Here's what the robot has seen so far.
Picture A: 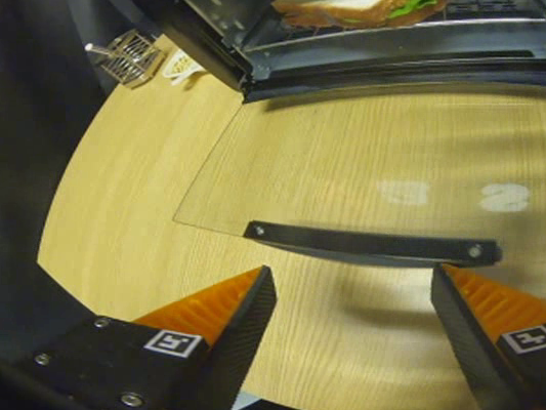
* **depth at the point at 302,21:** 9 in
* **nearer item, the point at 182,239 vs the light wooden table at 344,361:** the light wooden table at 344,361
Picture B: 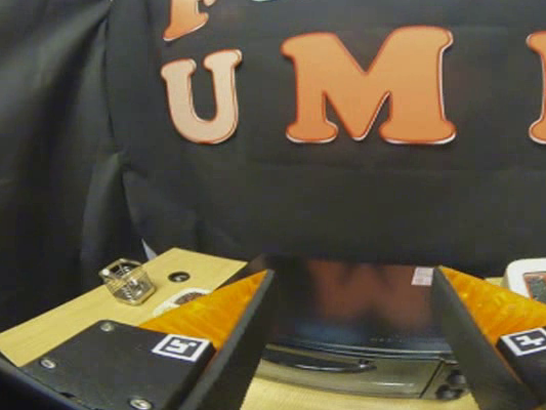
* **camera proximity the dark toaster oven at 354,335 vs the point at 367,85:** the dark toaster oven at 354,335
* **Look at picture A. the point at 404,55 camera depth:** 8 in
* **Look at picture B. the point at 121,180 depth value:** 44 in
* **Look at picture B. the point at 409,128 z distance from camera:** 24 in
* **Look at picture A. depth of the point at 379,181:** 9 in
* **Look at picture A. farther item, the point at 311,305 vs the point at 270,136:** the point at 270,136
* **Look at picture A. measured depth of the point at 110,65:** 21 in
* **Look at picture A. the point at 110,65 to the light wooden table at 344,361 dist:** 25 in
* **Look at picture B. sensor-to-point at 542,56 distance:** 17 in
